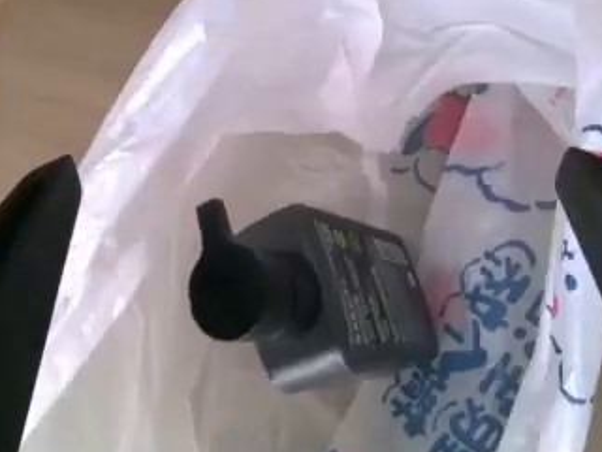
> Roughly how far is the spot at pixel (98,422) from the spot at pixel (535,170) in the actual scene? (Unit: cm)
Approx. 24.1 cm
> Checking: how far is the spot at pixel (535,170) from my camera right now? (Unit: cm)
Approx. 25.6 cm
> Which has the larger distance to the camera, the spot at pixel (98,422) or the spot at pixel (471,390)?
The spot at pixel (98,422)
